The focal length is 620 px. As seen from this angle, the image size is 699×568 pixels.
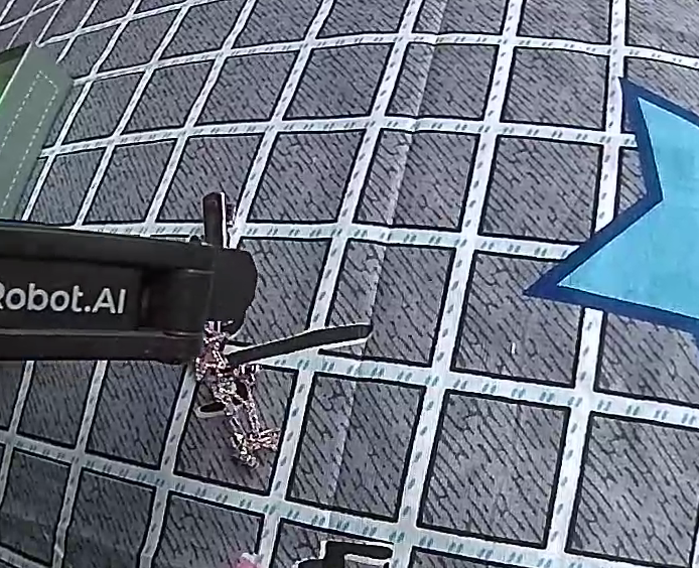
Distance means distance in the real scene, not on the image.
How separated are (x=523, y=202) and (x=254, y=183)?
9.2 cm

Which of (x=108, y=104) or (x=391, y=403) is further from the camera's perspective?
(x=108, y=104)

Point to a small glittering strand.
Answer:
(234, 398)

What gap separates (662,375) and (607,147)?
76 mm

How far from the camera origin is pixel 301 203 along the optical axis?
0.207 metres

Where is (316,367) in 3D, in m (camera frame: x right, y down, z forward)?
(-0.010, 0.024, 0.180)

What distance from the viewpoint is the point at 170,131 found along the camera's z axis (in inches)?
9.57

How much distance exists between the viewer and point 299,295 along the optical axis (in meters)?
0.193

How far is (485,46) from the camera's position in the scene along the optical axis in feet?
0.702

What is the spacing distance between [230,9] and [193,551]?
9.11 inches

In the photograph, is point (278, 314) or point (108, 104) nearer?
point (278, 314)

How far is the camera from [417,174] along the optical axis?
0.198m

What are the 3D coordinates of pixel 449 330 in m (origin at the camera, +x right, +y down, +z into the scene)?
(0.028, 0.013, 0.173)

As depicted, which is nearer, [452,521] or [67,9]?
[452,521]

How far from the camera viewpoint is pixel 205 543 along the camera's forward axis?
16.8 cm

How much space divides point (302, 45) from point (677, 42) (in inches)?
5.63

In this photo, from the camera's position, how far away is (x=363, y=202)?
0.198 metres

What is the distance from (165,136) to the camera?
243 millimetres
